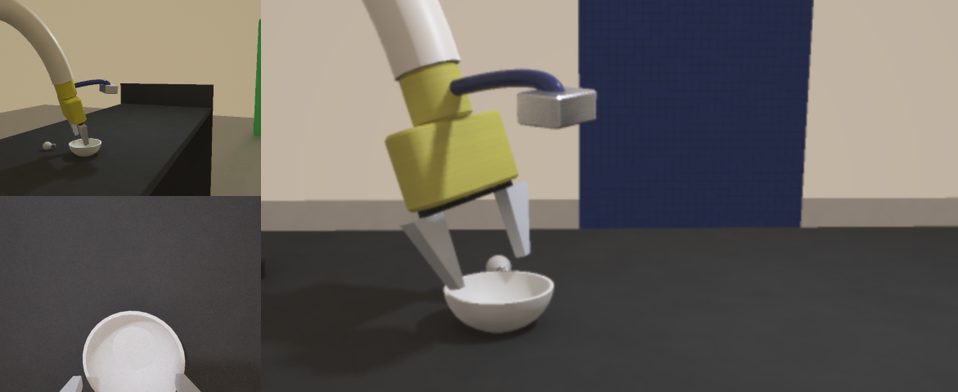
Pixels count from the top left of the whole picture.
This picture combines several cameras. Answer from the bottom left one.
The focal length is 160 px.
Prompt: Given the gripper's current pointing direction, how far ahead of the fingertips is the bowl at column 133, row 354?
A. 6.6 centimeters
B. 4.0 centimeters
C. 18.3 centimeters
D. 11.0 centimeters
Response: B

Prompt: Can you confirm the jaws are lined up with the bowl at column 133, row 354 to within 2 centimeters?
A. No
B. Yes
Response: B

